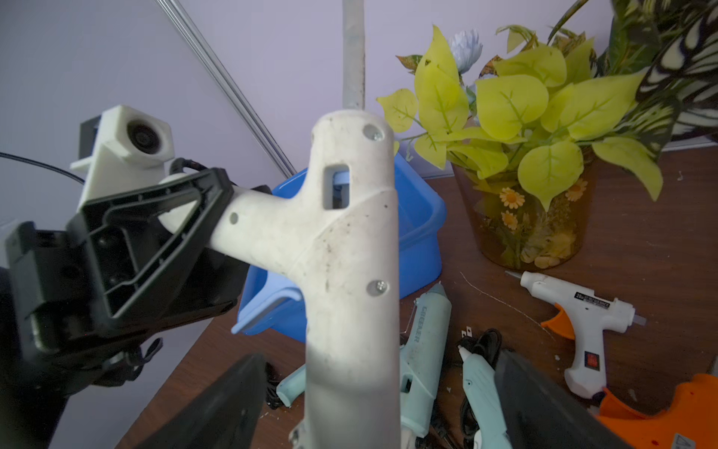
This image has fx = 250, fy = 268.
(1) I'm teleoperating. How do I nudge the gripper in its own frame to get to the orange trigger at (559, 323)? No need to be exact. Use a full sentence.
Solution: You'd move 8 inches to the right, 5 inches down and 6 inches forward.
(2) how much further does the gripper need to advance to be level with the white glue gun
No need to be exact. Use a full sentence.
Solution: The forward offset of the white glue gun from the gripper's fingertips along the gripper's axis is 5 inches.
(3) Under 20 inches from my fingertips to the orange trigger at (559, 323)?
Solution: Yes
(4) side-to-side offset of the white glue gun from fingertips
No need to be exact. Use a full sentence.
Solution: Lining my fingers up with the white glue gun takes a sideways move of 9 inches to the right.
